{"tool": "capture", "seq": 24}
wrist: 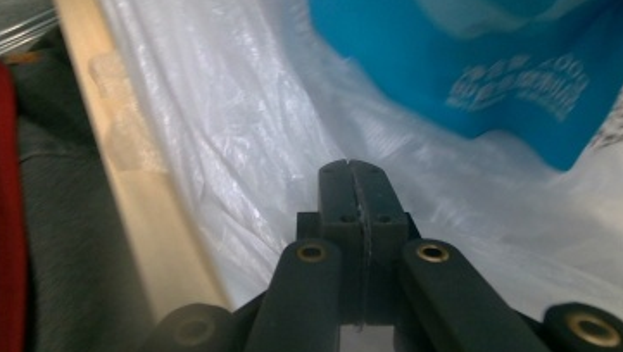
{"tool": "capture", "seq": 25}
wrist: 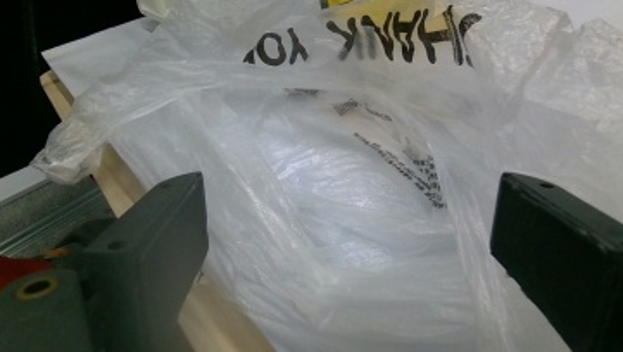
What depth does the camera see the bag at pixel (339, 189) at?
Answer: Somewhere near 21.9 centimeters.
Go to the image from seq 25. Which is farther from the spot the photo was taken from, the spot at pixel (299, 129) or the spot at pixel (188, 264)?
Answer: The spot at pixel (299, 129) sits farther back.
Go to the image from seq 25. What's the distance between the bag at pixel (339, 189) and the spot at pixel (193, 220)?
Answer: Just about 13.6 centimeters.
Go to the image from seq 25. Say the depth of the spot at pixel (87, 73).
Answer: About 43.3 centimeters from the camera.
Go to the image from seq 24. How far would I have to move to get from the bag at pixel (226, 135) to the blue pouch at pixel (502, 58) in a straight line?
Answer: roughly 7.9 centimeters
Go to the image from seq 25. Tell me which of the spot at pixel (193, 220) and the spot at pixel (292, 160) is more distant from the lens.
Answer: The spot at pixel (292, 160) is more distant.
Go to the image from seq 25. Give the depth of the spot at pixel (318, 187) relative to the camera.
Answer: I'd say 22.2 centimeters.
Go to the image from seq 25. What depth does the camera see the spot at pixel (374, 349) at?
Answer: Roughly 16.0 centimeters.
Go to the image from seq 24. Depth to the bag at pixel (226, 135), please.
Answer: Approximately 11.6 centimeters.
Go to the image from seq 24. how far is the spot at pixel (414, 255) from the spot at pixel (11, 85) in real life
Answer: Around 28.5 centimeters.
